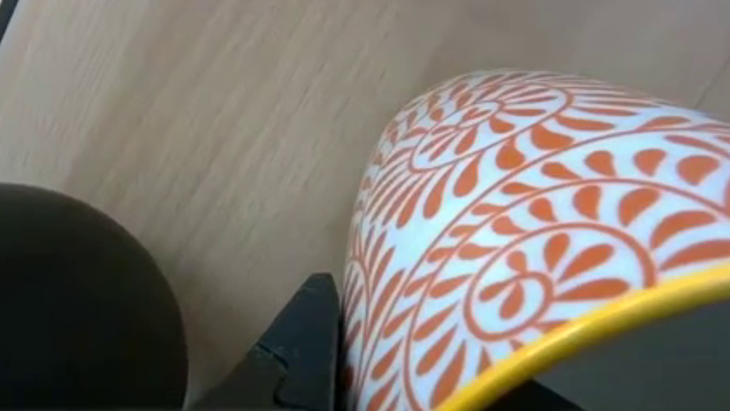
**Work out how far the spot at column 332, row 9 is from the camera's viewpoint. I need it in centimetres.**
Close to 16.6 centimetres.

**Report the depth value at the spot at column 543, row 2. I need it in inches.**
It's about 6.5 inches away.

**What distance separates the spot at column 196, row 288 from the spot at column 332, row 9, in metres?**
About 0.098 metres, straight-line.

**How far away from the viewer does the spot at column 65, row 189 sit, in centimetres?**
I'd estimate 17.7 centimetres.

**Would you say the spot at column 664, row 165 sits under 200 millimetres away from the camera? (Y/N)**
Y

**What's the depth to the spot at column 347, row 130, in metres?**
0.172 metres, roughly.

